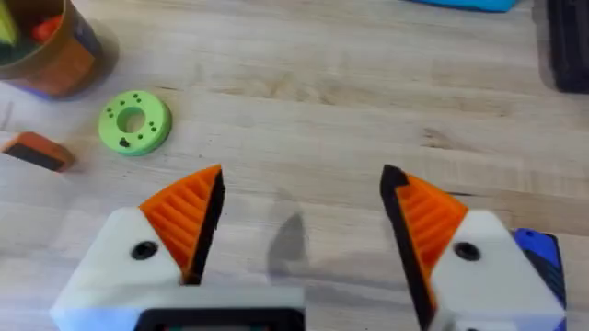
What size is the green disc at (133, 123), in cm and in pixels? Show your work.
Physical size ~ 8.6 cm
Edge pixels: (110, 147), (158, 99)
Size in the image = sqrt((158 - 110)**2 + (147 - 99)**2) = 68 px
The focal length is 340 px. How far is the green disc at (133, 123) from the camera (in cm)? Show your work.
Distance = focal length * physical size / size in the image = 340 * 8.6 / 68 = 43.0 cm
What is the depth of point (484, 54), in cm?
47.4
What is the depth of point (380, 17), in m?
0.497
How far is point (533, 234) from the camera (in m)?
0.370
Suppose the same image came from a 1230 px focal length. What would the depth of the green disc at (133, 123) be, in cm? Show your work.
Distance = focal length * physical size / size in the image = 1230 * 8.6 / 68 = 155.6 cm
